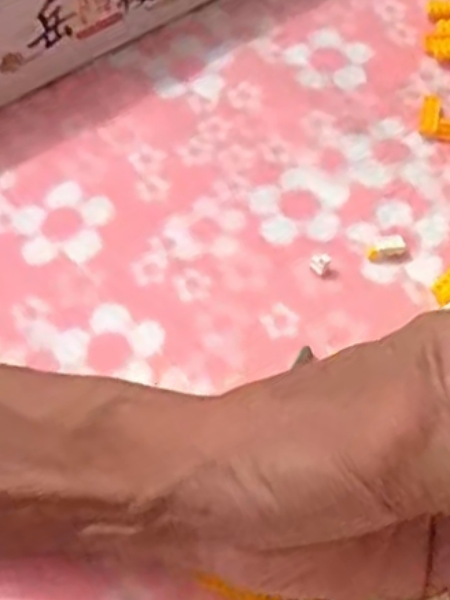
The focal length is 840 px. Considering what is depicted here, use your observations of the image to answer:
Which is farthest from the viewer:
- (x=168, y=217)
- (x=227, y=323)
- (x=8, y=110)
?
(x=8, y=110)

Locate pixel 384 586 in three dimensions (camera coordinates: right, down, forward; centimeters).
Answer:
(4.7, 8.5, 24.2)

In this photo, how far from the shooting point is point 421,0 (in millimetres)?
443

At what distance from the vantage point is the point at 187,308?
34.0 centimetres

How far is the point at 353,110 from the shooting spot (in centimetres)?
39.7

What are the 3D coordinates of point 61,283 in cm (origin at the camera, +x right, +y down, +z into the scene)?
(-6.8, -0.7, 35.1)

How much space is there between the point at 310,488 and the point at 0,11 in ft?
0.863

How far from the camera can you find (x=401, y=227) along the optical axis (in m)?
0.355

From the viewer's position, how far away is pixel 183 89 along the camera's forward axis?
412 mm

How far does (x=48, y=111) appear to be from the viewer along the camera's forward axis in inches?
16.12

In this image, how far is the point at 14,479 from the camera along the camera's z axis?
0.242 meters

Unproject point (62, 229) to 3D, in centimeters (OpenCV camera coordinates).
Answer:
(-7.0, -3.0, 36.5)

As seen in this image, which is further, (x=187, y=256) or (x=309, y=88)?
(x=309, y=88)

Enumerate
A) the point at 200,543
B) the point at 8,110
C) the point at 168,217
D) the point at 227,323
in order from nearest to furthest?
the point at 200,543, the point at 227,323, the point at 168,217, the point at 8,110

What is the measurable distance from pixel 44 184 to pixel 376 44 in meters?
0.181

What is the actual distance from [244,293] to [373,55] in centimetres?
15.8

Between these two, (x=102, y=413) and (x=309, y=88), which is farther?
(x=309, y=88)

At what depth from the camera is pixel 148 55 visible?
425 mm

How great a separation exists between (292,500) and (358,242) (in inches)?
6.72

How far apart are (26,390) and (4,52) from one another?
19.8cm

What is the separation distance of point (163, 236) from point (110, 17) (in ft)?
0.403

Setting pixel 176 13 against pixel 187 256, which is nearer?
pixel 187 256

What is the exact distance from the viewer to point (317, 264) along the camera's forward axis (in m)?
0.343
